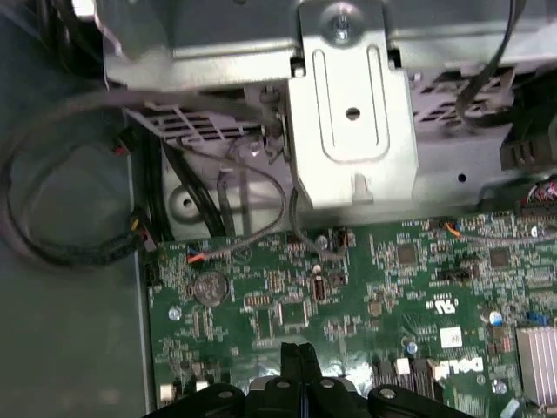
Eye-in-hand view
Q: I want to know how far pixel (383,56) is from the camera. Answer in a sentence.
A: The image puts pixel (383,56) at a depth of 13.6 centimetres.
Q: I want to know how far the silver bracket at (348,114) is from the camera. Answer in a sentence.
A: The image puts the silver bracket at (348,114) at a depth of 13.6 centimetres.
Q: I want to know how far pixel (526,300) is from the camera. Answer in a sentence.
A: The image puts pixel (526,300) at a depth of 21.3 centimetres.
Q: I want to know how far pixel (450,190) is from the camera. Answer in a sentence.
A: The image puts pixel (450,190) at a depth of 23.0 centimetres.
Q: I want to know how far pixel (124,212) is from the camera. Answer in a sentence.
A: The image puts pixel (124,212) at a depth of 19.8 centimetres.
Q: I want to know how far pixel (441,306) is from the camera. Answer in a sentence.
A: The image puts pixel (441,306) at a depth of 21.3 centimetres.
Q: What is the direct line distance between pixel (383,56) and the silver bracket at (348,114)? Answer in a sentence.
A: The distance of pixel (383,56) from the silver bracket at (348,114) is about 2.7 centimetres.
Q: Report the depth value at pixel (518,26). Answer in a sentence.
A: Pixel (518,26) appears at a camera distance of 13.7 centimetres.
